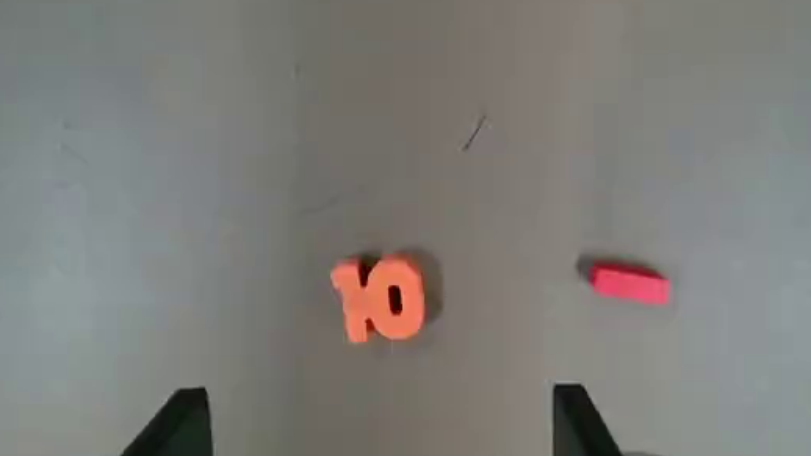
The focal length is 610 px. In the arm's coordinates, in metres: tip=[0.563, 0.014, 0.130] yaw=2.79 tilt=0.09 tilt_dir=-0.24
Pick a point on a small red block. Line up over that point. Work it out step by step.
Small red block: at (614, 279)
Where the gripper would land: (426, 265)
Gap right in the picture ≈ 0.083 m
Gap up in the picture ≈ -0.002 m
Picture right, in the arm's axes = (cos(yaw), sin(yaw)) = (cos(2.79), sin(2.79)) = (-0.939, 0.344)
Picture up, in the arm's axes = (-sin(yaw), cos(yaw)) = (-0.344, -0.939)
Move = gap right × picture right + gap up × picture up = 0.083 × (-0.939, 0.344) + (-0.002) × (-0.344, -0.939) = (-0.077, 0.030) m
Target = tip + move = (0.563, 0.014) + (-0.077, 0.030) = (0.486, 0.044) m
Distance to move = √((-0.077)² + 0.030²) = 0.083 m
Lined up before the move (within 0.02 m)? 0.083 ≥ 0.02, so no
